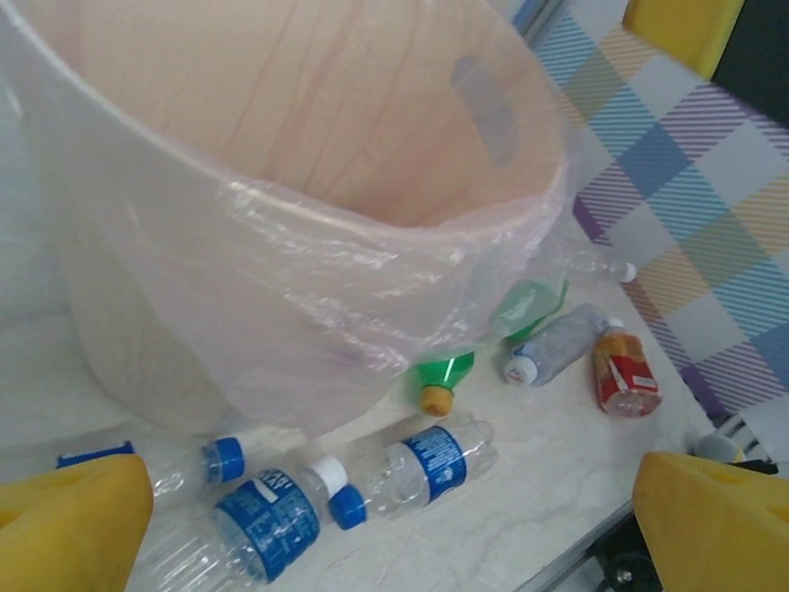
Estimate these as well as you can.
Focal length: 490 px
Prompt: Measuring x from the photo's centre, increasing to the left, is the white-capped bottle near column 239, row 545's horizontal error negative or positive?
Response: Positive.

Prompt: To bring the white-capped bottle near column 239, row 545 within the gripper's grasp, should the gripper travel toward the camera image's left side?
Response: Yes.

